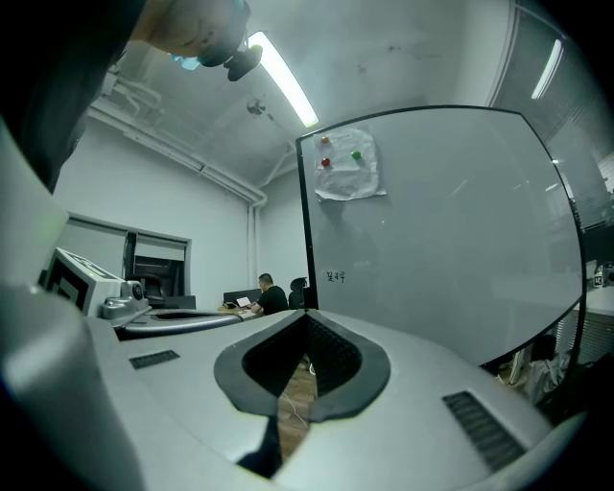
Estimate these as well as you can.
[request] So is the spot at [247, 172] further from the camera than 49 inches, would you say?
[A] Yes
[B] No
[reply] [A]
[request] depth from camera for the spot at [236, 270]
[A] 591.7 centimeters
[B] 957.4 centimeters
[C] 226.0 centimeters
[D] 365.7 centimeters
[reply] [C]
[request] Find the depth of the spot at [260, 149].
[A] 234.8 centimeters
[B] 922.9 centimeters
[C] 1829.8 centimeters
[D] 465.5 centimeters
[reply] [A]
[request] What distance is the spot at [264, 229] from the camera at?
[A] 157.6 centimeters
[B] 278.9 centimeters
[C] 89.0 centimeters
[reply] [B]
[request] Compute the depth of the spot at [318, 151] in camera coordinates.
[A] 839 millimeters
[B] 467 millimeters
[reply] [B]
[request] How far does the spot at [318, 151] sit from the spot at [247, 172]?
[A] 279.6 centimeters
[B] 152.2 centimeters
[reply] [A]
